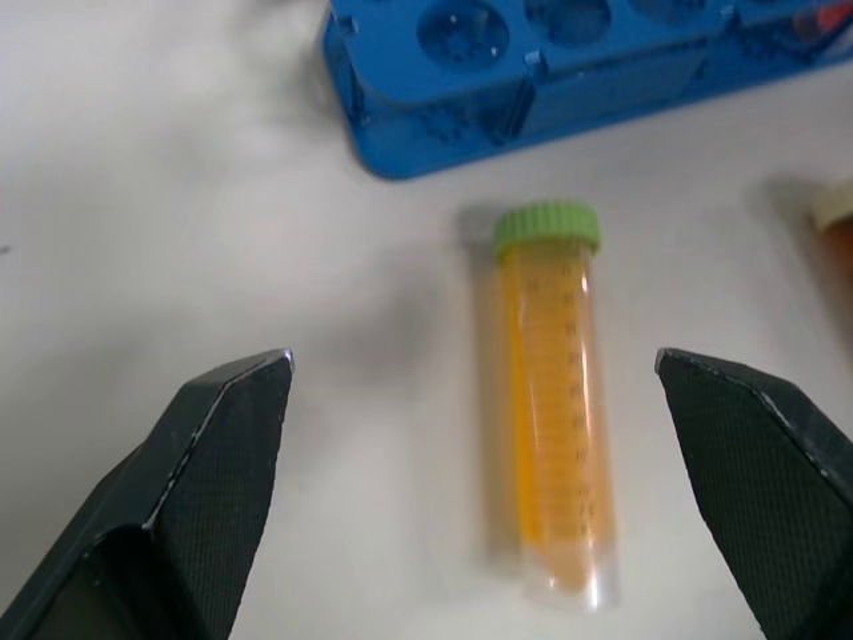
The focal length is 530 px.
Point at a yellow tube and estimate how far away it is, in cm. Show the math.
Position in the image: (547, 240)
Endpoints: (545, 203), (568, 594)
Size in pixels = √((568 − 545)² + (594 − 203)²) = 392 px
Real size ≈ 11.6 cm
Distance = focal length × real size ÷ size in pixels = 530 × 11.6 ÷ 392 = 15.7 cm
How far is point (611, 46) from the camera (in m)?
0.167
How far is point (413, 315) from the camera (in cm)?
18.1
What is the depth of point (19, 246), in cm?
18.0
